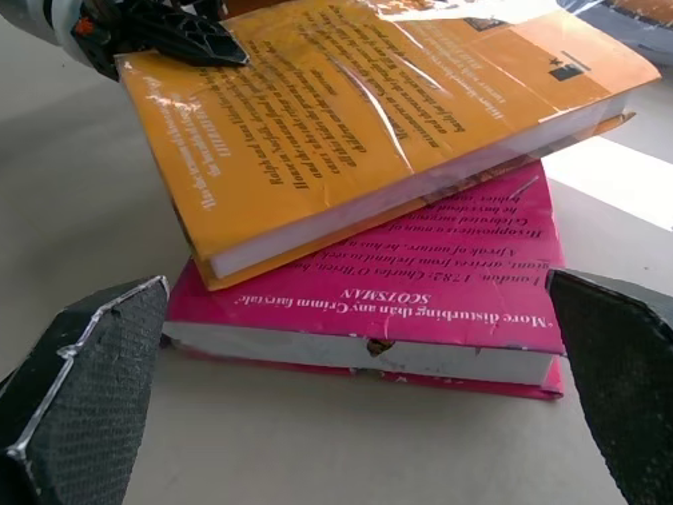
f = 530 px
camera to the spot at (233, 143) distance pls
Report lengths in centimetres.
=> 22.0 centimeters
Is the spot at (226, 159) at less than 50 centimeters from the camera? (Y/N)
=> Y
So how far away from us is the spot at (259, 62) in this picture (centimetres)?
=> 26.1 centimeters
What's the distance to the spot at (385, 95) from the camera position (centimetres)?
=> 23.9 centimeters
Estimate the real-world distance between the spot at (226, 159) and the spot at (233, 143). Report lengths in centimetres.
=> 1.0 centimeters
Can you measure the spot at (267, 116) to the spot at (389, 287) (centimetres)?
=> 9.4 centimeters
